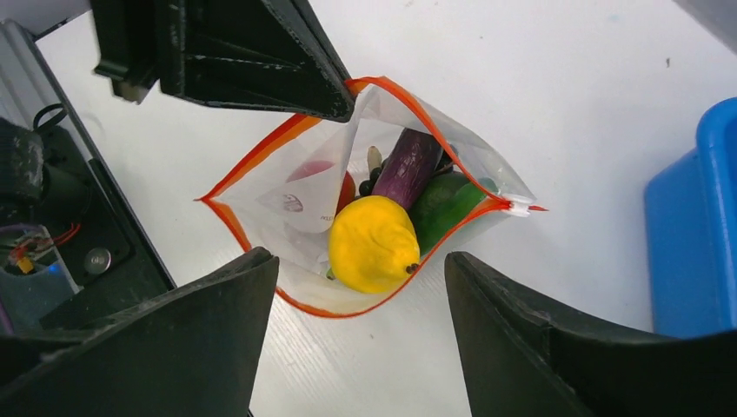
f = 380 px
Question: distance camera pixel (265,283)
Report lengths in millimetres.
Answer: 134 mm

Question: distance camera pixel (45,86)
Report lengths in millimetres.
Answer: 474 mm

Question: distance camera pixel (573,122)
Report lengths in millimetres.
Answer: 436 mm

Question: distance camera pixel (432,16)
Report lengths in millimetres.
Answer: 477 mm

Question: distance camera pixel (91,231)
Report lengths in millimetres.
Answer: 424 mm

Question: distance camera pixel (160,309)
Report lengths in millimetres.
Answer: 81 mm

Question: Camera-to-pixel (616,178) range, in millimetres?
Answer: 419 mm

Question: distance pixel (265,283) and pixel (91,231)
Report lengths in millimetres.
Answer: 401 mm

